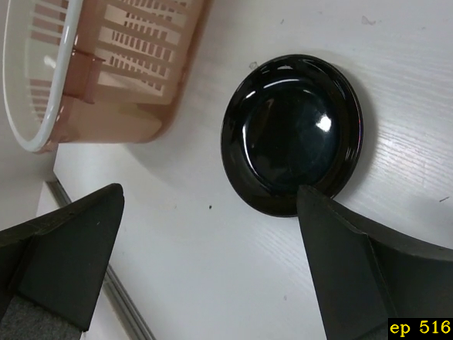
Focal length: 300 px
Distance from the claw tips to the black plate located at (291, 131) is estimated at 157 millimeters.
